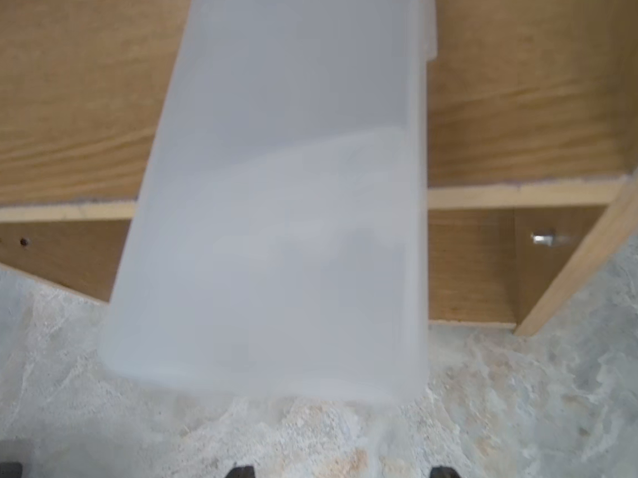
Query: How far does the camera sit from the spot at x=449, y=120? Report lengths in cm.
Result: 10.6
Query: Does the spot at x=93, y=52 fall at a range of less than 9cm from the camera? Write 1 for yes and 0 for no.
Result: 0
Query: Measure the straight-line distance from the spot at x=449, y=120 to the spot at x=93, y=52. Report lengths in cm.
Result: 16.7
